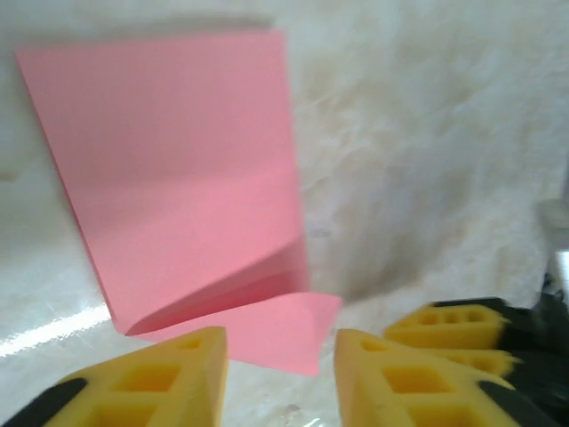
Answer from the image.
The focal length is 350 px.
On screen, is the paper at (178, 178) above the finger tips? Yes.
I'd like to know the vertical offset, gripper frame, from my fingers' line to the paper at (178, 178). The paper is 2.5 cm up.
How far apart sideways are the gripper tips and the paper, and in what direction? Close to 4.0 cm left.
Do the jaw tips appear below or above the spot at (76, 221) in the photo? In the photo, the jaw tips are below the spot at (76, 221).
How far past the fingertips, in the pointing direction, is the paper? Close to 5.9 cm.
